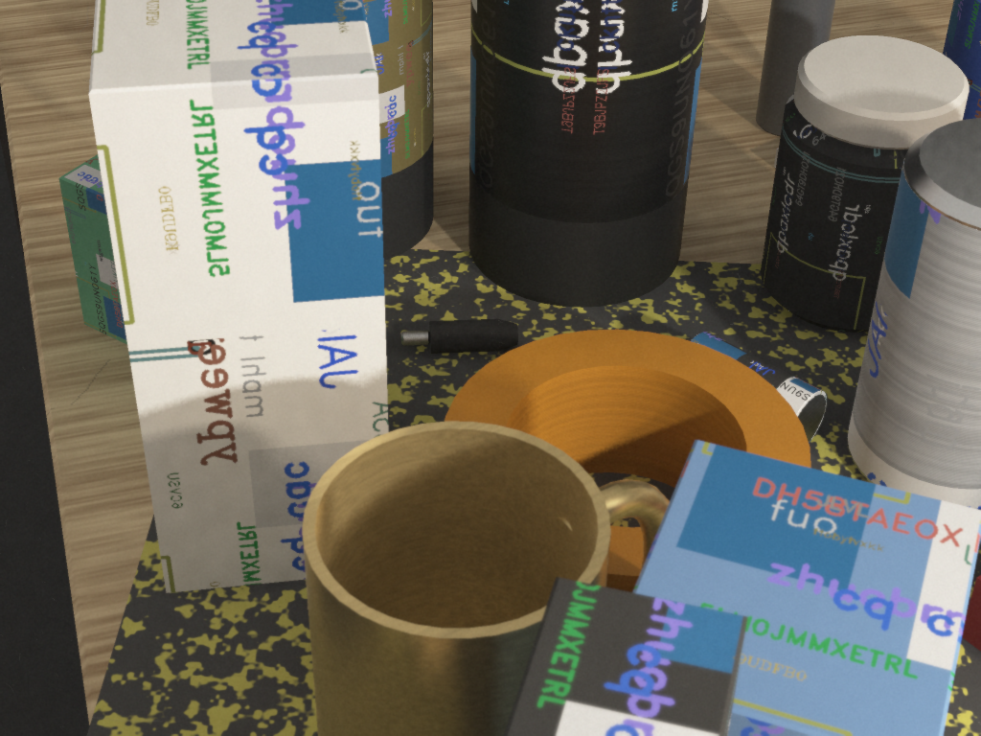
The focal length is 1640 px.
the plug seen at <465, 335> or the point at <372, 424> in front: The point at <372, 424>
the jar seen at <849, 170> camera range: 59 centimeters
estimated depth of the mug seen at <447, 564>: 45 centimeters
the box seen at <243, 263> distance from viewpoint: 45 centimeters
spatial distance the box seen at <243, 263> to the plug seen at <465, 335>: 18 centimeters
the point at <602, 632> observed depth: 30 centimeters
